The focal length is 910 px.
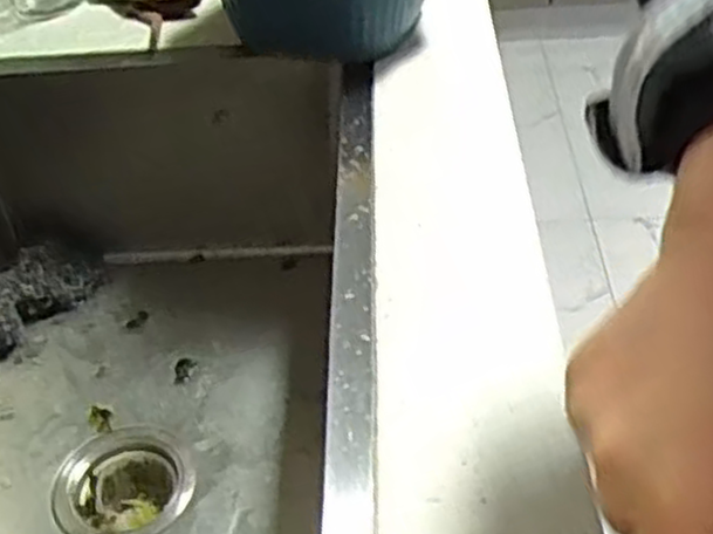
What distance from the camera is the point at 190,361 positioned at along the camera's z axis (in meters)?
0.750

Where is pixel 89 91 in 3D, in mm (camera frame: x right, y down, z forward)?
(-227, -149, 763)

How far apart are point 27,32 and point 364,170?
382 millimetres

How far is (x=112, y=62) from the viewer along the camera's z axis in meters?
0.752

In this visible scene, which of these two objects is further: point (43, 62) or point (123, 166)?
point (123, 166)

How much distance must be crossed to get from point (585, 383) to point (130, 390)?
1.759 feet

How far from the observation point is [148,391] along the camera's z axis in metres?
0.732

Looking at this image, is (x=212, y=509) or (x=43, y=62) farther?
(x=43, y=62)

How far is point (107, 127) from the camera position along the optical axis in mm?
808

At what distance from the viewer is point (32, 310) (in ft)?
2.586

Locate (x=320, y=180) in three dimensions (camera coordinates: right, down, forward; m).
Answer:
(-0.037, -0.088, 0.929)

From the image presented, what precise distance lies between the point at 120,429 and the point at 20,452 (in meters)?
0.076

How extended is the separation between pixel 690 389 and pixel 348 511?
204 mm

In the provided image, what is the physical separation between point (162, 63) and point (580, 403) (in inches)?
22.69

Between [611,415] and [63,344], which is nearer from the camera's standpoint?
[611,415]

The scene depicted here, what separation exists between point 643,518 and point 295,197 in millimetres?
719

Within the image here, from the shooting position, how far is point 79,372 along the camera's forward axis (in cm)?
74.9

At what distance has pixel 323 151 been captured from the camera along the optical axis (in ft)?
2.937

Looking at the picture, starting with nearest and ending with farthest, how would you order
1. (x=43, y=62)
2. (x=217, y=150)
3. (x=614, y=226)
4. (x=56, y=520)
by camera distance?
(x=56, y=520), (x=43, y=62), (x=217, y=150), (x=614, y=226)

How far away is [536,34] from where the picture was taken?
6.928 feet

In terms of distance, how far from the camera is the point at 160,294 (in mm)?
813

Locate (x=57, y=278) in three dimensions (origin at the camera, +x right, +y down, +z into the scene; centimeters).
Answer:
(-27.3, 1.0, 81.6)

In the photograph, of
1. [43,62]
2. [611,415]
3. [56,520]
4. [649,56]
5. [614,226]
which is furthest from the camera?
[614,226]
